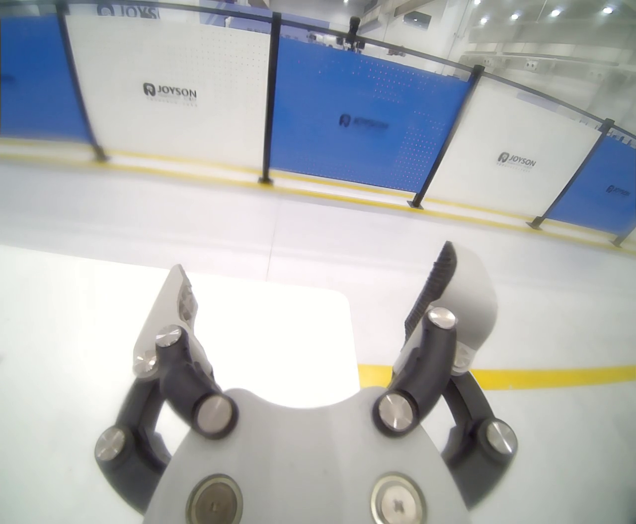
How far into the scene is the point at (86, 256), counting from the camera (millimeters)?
The camera is 1256 millimeters from the point at (86, 256).
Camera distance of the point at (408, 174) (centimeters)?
Approximately 213.7 centimeters.
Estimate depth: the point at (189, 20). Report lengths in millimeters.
Depth: 1449 millimeters.
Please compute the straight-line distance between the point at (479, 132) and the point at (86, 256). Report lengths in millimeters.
I'd say 2892 millimeters.
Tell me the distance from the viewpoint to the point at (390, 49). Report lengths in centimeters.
158.5 centimeters.
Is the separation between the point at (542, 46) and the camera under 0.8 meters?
No.
